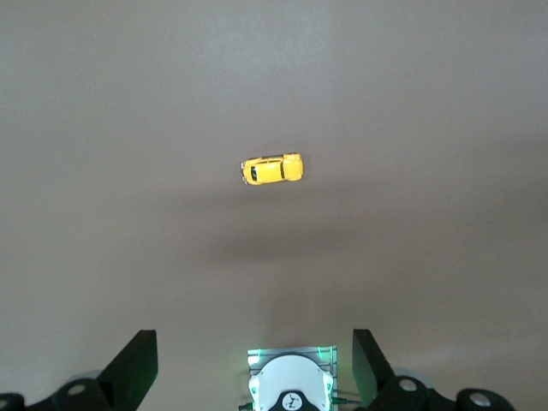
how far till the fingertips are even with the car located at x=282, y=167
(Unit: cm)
Roughly 42.0 cm.
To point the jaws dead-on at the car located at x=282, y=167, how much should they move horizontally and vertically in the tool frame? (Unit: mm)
Right 20 mm and up 98 mm.
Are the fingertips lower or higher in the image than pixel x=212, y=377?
Higher.
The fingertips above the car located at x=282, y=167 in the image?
No.
